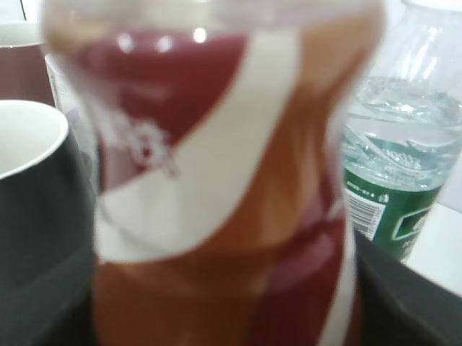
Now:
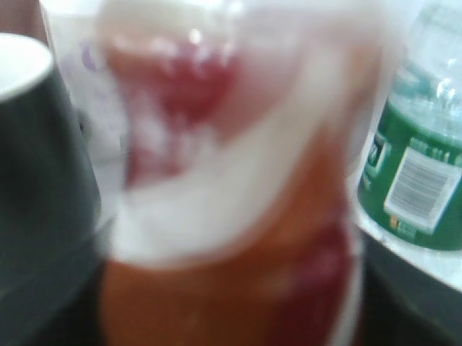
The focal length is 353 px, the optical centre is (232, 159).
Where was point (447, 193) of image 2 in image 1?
[376, 222]
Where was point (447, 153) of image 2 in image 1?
[372, 194]
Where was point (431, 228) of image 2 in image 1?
hidden
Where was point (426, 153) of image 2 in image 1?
[358, 194]
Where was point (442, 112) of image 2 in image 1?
[367, 164]
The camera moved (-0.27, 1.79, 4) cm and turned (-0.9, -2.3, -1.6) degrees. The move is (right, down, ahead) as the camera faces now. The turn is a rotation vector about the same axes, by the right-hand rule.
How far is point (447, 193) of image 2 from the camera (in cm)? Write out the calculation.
Same point in image 1: (376, 222)
Lens distortion: small
Without the rotation = (376, 222) rotated by (0.9, 2.3, 1.6) degrees = (391, 222)
Parallax in x = 391 - 447 = -56 px
Pixels from centre = 391 - 232 = 159 px
Depth = (focal length · move right - pixels from centre · move ahead) / parallax = (353 · (-0.27) - 159 · 4) / (-56) = (-95.31 - 636) / (-56) = -731.31 / (-56) = 13.1 cm
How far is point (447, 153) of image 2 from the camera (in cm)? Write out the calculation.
Same point in image 1: (372, 194)
Lens distortion: small
Without the rotation = (372, 194) rotated by (0.9, 2.3, 1.6) degrees = (387, 193)
Parallax in x = 387 - 447 = -60 px
Pixels from centre = 387 - 232 = 155 px
Depth = (focal length · move right - pixels from centre · move ahead) / parallax = (353 · (-0.27) - 155 · 4) / (-60) = (-95.31 - 620) / (-60) = -715.31 / (-60) = 11.9 cm
